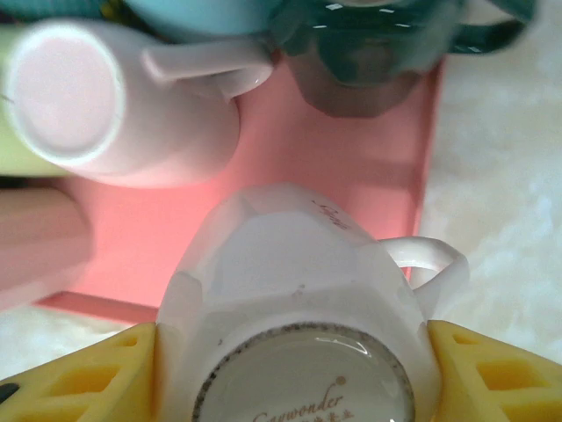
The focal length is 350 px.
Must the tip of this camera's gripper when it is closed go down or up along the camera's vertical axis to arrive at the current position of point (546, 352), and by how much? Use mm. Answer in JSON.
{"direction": "down", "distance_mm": 52}

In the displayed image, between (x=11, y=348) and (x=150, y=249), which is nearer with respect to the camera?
(x=150, y=249)

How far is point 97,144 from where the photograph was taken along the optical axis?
0.429ft

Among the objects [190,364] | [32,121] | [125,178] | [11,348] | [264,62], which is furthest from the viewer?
[11,348]

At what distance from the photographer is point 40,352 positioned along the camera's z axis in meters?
0.28

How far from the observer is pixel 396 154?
21.0cm

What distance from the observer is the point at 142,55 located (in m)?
0.13

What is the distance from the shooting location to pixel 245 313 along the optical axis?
0.07 metres

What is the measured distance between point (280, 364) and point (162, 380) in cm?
2.2

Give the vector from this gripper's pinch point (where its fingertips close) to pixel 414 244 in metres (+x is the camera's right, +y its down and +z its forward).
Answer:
(0.049, -0.024, 0.034)

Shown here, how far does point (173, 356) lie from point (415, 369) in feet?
0.16

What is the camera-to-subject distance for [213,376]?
0.06m

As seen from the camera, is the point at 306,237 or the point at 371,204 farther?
the point at 371,204

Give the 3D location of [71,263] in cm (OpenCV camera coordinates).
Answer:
(-14.4, 3.3, 23.5)

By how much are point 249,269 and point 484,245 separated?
0.19 metres

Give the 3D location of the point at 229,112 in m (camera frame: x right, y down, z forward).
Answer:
(-0.031, -0.060, 0.204)

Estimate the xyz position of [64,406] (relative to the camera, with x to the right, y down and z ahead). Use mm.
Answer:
(-36, 32, 57)

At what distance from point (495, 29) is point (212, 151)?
15.9 cm

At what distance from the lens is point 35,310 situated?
27.3cm

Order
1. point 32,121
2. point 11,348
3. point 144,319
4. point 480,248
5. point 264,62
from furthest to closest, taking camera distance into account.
1. point 11,348
2. point 144,319
3. point 480,248
4. point 264,62
5. point 32,121

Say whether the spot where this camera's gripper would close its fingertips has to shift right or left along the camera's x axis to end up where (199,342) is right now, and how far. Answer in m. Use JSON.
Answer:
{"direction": "left", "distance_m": 0.016}

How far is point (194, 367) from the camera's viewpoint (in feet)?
0.22

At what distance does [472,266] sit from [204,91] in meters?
0.19

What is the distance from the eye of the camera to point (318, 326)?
6.5 centimetres

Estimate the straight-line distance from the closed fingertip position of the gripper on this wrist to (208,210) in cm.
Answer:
15.5

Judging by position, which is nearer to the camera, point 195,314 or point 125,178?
point 195,314

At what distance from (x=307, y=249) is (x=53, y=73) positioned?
0.398 ft
